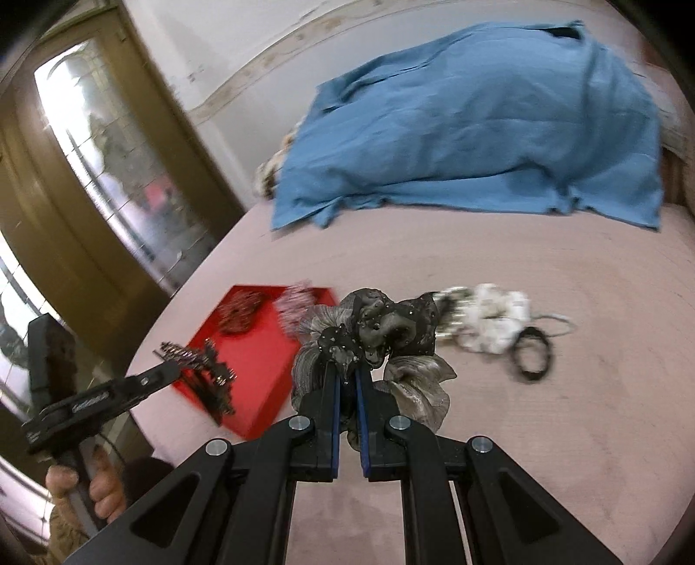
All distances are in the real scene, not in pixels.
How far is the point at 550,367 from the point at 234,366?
42.3 centimetres

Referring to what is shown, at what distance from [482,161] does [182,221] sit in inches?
45.76

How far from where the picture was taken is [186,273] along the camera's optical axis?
1.05 metres

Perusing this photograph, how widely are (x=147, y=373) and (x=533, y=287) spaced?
43.3cm

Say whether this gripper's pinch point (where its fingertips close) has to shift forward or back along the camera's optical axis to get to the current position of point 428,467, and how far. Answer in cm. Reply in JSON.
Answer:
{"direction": "back", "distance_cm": 7.1}

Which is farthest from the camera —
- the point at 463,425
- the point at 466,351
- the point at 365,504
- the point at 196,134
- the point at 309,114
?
the point at 196,134

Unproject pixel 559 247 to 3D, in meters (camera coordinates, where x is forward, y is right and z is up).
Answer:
(0.295, 0.323, 0.078)

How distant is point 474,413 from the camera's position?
21.8 cm

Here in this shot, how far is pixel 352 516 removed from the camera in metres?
0.18

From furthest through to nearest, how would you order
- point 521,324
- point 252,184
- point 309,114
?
point 252,184 → point 309,114 → point 521,324

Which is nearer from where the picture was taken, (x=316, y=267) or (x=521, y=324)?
(x=521, y=324)

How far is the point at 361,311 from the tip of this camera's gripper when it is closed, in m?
0.03

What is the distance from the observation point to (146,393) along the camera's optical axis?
0.17m

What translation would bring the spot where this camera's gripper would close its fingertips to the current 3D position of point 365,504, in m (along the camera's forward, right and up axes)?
(0.061, 0.020, -0.150)

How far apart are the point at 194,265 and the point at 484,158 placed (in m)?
1.18

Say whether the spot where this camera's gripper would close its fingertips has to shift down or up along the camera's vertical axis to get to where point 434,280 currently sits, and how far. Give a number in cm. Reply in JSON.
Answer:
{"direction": "up", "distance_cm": 6.4}

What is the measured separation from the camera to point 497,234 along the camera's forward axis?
0.37 metres

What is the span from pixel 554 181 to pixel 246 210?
131.0 cm

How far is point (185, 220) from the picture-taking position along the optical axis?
1.02 metres

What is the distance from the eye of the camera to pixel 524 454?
0.545ft

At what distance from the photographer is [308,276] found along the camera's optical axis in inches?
18.88

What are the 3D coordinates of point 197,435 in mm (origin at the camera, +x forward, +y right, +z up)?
(311, -212, -197)

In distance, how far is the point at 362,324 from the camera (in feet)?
0.41

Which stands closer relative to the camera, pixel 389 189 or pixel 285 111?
pixel 389 189

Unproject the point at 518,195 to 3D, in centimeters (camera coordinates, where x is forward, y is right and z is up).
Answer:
(39.7, 33.3, 19.7)

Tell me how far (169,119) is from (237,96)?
1.166 feet

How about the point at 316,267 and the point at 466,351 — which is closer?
the point at 466,351
